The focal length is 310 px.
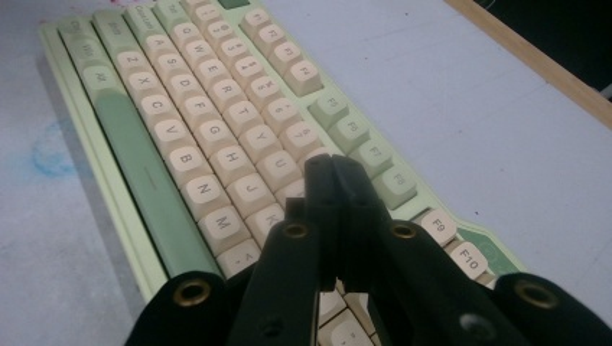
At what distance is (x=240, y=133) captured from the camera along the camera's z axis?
0.166m

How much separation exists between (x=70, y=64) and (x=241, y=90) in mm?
96

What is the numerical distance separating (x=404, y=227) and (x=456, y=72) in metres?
0.267

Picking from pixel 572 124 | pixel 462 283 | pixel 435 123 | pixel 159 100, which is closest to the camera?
pixel 462 283

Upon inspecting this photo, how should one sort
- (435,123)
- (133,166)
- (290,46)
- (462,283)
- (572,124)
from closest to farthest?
1. (462,283)
2. (133,166)
3. (290,46)
4. (435,123)
5. (572,124)

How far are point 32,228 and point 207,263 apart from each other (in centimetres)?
9.1

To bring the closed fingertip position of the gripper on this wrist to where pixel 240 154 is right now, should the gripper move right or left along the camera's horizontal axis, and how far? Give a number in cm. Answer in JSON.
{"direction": "left", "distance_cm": 4.1}

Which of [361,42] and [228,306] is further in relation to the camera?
[361,42]

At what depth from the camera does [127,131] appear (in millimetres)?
152

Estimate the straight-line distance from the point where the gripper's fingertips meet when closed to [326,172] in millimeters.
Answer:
16

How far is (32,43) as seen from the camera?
0.206 metres

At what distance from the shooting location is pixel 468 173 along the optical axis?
22.3cm

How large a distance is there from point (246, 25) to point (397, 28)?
174mm

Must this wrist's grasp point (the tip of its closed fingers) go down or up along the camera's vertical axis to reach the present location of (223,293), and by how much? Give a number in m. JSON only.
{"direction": "down", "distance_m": 0.016}

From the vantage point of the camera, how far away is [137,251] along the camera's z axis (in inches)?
5.13

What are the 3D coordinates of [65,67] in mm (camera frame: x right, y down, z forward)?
(-134, -59, 174)

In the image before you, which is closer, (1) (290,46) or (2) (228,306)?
(2) (228,306)

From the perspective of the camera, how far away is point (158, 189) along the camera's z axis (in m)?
0.139

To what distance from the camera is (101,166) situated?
0.485 ft

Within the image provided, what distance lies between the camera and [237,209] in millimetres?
145

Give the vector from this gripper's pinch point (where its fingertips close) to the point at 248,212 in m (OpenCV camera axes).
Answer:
(-0.034, 0.012, 0.030)

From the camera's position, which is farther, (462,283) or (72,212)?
(72,212)

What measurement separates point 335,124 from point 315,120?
0.047 feet

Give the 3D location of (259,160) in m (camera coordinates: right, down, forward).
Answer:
(-0.023, -0.006, 0.159)

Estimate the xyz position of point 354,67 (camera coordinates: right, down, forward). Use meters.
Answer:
(0.041, -0.089, 0.263)

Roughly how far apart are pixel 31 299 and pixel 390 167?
171mm

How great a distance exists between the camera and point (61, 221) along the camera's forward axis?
150 mm
